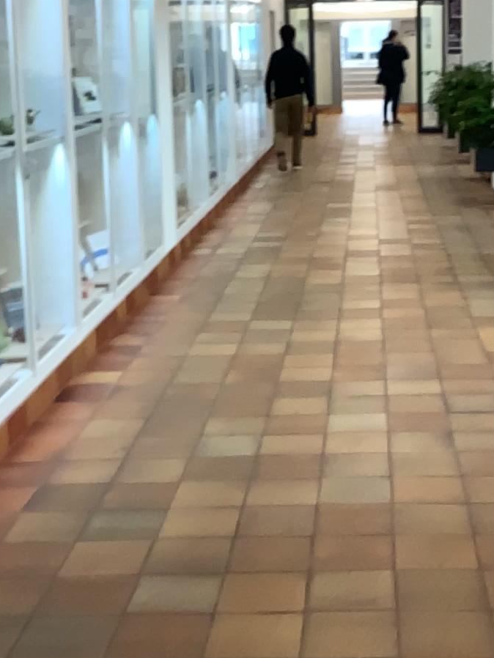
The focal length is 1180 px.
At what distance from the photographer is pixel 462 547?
143 inches

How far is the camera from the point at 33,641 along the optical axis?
10.6 ft

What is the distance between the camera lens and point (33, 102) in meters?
4.98

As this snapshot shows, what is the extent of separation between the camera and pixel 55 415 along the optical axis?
5034 mm

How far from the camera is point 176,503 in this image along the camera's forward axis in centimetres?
408

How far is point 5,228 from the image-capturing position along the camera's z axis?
15.8 feet

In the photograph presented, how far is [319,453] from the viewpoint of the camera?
4463 millimetres

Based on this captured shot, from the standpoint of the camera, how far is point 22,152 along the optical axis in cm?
492
